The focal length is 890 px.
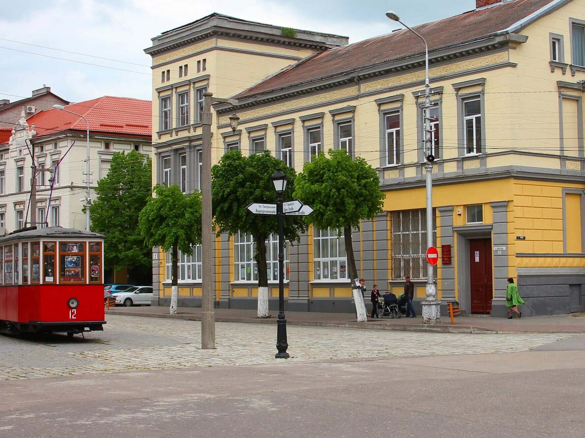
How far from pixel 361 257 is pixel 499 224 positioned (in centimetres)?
767

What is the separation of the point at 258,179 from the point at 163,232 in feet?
22.0

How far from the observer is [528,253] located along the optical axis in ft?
101

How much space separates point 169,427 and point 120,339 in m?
15.6

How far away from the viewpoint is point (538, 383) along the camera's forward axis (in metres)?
13.2

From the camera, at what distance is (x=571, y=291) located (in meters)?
31.8

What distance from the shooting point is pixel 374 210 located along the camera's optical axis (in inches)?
1269

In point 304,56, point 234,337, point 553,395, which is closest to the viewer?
point 553,395

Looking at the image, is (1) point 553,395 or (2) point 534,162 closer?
(1) point 553,395

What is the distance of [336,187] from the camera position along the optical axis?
102 ft

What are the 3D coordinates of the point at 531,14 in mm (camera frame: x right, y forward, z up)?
(8502, 31520, 7310)

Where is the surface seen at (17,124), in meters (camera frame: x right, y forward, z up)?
(-20.90, 68.60, 7.17)

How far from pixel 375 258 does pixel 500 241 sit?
6781 mm

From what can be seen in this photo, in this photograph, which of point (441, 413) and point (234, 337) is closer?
point (441, 413)

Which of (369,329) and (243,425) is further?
(369,329)

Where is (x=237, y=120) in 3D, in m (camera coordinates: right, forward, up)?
(-1.90, 30.78, 3.39)

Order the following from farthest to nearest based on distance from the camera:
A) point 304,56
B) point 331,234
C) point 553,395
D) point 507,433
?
1. point 304,56
2. point 331,234
3. point 553,395
4. point 507,433

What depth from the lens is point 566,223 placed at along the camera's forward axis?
32.0m

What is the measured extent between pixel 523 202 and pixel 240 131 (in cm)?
1715

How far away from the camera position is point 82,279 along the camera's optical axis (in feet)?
77.0

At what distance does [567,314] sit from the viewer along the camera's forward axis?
103 feet

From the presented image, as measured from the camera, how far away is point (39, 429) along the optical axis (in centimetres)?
1005

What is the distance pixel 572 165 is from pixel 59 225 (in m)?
41.2
